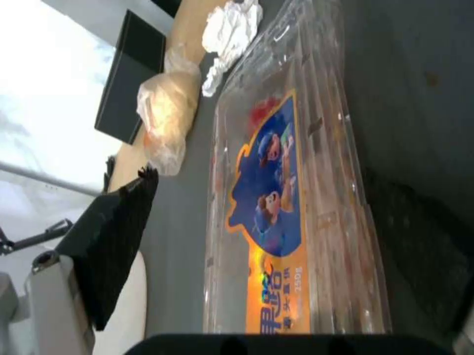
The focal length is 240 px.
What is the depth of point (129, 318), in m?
0.287
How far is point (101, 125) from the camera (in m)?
0.600
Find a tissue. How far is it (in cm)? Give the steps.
Position in the image: (231, 28)
Edges: (205, 29), (241, 55)
Size in pixels = √((241 − 205)² + (55 − 29)²) = 44 px
Actual size ≈ 4.2 cm
Depth = focal length × actual size ÷ size in pixels = 240 × 4.2 ÷ 44 = 22.9 cm
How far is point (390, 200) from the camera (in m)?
0.099
